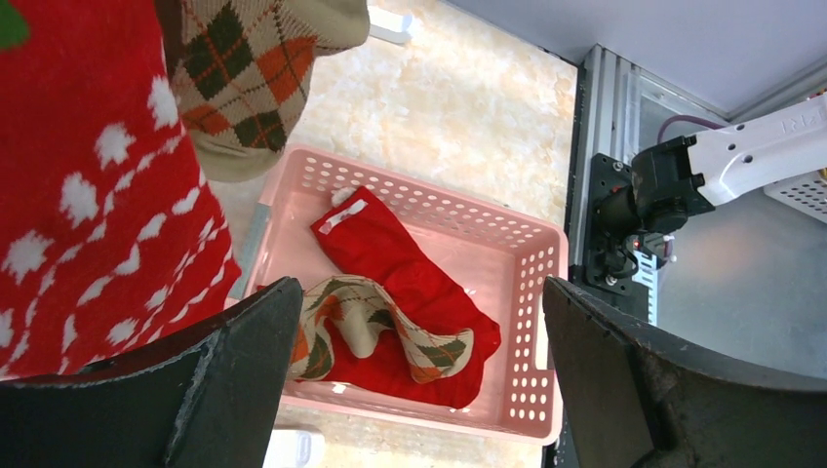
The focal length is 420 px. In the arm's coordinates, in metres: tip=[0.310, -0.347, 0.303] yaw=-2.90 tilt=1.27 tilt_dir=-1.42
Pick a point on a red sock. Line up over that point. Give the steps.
Red sock: pixel (366, 241)
Going straight down, the gripper lands at: (338, 360)
Error right in the picture: about 0.019 m
Error up in the picture: about 0.117 m
Picture right, in the arm's axes = (cos(yaw), sin(yaw)) = (cos(-2.90), sin(-2.90)) = (-0.971, -0.239)
Picture up, in the arm's axes = (-sin(yaw), cos(yaw)) = (0.239, -0.971)
Move = error right * picture right + error up * picture up = 0.019 * (-0.971, -0.239) + 0.117 * (0.239, -0.971) = (0.010, -0.118) m
Goal = tip + move = (0.310, -0.347) + (0.010, -0.118) = (0.320, -0.465) m
Length of the move = sqrt(0.010^2 + (-0.118)^2) = 0.118 m
Lined up to begin with (within 0.02 m)? 0.118 >= 0.02, so no
